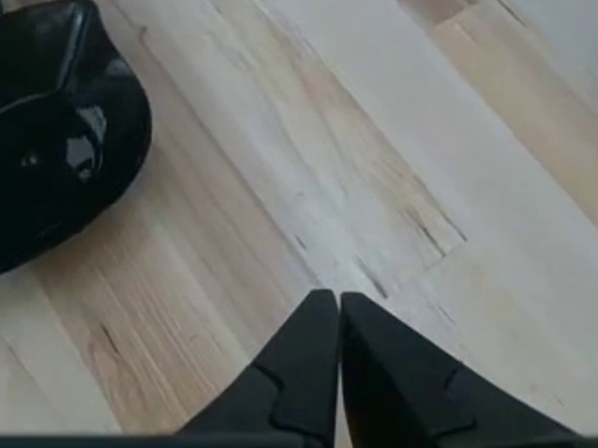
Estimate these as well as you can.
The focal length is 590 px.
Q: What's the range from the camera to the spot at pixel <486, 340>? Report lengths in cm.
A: 19.8 cm
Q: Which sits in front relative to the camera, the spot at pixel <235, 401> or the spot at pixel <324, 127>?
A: The spot at pixel <235, 401>
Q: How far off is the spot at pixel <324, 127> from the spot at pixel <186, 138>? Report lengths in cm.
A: 4.9 cm
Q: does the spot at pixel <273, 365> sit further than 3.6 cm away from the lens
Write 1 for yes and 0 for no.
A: 1
